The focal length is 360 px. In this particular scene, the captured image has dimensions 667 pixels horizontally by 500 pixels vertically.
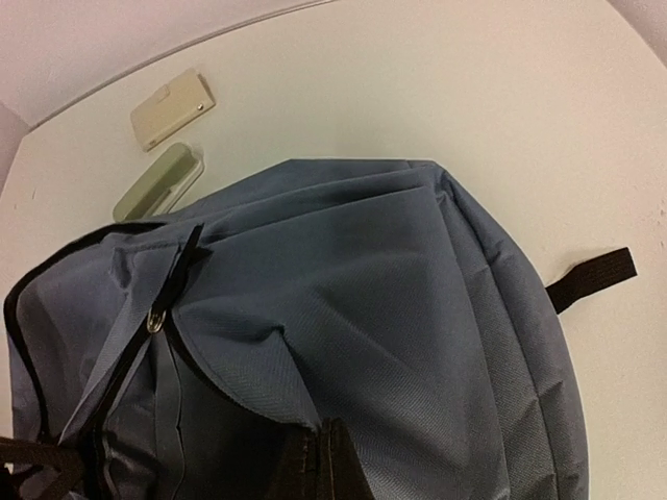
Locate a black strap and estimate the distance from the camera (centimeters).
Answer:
[589,279], 23.1 centimeters

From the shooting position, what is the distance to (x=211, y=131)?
0.379 m

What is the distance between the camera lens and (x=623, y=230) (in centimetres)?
23.6

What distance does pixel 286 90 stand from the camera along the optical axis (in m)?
0.377

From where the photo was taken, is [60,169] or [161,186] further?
[60,169]

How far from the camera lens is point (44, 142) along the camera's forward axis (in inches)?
19.88

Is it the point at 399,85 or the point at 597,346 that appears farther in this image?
the point at 399,85

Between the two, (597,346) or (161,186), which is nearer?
(597,346)

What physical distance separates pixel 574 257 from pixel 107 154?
54.9 cm

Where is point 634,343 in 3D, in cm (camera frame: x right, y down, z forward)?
(24.3, 7.3, 20.4)

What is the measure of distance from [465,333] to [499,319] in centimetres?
2.7

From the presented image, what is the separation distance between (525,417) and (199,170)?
0.357 m

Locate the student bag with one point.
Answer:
[396,302]

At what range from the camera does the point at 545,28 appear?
33.4 centimetres

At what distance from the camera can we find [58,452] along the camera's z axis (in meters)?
0.139

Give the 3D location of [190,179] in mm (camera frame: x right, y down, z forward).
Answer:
(-141, -74, 351)

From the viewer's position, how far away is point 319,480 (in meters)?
0.065

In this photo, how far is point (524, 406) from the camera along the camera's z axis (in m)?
0.168

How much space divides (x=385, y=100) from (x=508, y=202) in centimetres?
15.9
